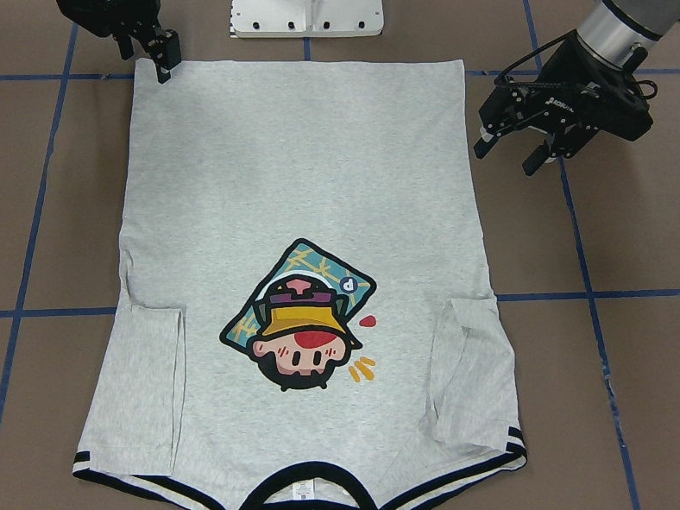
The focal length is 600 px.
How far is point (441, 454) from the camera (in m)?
0.756
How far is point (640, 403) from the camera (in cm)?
79.7
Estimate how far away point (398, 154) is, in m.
0.941
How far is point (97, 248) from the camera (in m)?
0.852
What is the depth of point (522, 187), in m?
0.927
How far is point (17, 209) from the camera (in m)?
0.878
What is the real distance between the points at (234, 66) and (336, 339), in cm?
49.5
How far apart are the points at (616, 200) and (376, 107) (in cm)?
40.4
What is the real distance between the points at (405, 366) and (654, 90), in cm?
64.7
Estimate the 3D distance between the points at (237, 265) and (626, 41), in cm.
56.0
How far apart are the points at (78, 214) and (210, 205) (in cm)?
19.4
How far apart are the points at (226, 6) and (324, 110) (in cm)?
27.8
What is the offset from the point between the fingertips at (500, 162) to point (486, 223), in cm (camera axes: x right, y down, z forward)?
1.4, 7.6, 14.6
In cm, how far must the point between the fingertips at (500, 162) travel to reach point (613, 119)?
18.0
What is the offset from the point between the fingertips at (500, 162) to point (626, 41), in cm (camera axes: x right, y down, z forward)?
8.7, -10.4, -15.7
